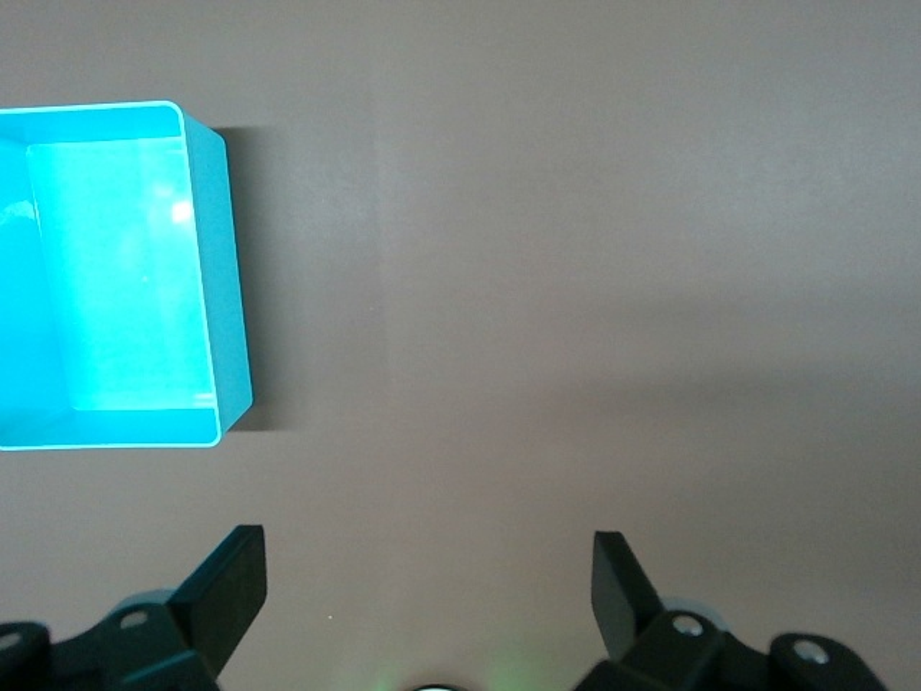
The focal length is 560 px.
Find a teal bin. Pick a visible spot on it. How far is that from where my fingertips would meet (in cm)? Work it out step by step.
Where the fingertips would meet: at (430, 562), depth ≈ 16.4 cm
Teal bin: at (123, 337), depth ≈ 63.3 cm
Forward = object depth − fingertip depth = 63.3 − 16.4 = 46.9 cm
Right of the fingertips ≈ -38.1 cm
Down from the fingertips ≈ -7.8 cm
Straight-line distance = √(forward² + right² + down²) = √(46.9² + (-38.1)² + (-7.8)²) = 60.9 cm
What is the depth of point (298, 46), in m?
0.565
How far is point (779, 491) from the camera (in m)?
0.634
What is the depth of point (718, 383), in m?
0.614
